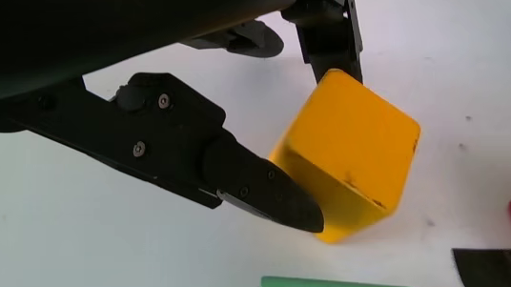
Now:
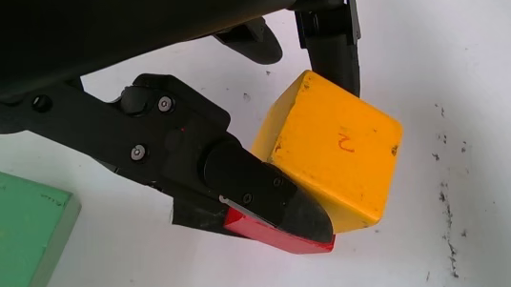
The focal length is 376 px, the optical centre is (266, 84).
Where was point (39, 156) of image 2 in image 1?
[301, 274]
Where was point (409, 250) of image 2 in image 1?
out of view
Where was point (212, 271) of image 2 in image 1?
out of view
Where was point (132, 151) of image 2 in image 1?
on the gripper
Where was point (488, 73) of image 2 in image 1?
out of view
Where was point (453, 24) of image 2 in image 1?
out of view
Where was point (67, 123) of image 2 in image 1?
on the gripper
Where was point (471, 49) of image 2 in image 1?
out of view
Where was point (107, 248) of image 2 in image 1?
out of view
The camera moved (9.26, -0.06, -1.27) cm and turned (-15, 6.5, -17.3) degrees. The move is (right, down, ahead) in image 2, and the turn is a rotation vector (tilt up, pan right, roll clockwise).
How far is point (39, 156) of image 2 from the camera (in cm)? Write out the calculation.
Same point in image 1: (301, 274)
Lens distortion: small
Corrected for the turn = (301, 274) rotated by (15, -6.5, 17.3) degrees = (218, 160)
Parallax in x = 218 - 39 = 179 px
Pixels from centre = 218 - 266 = -48 px
Depth = (focal length * move right - pixels from centre * move ahead) / parallax = (376 * 9.26 - (-48) * (-1.27)) / 179 = (3481.76 - 60.96) / 179 = 3420.8 / 179 = 19.1 cm
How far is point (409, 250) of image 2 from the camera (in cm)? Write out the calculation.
Same point in image 1: out of view, so can't triangulate
Depth by eye: about 24.5 cm
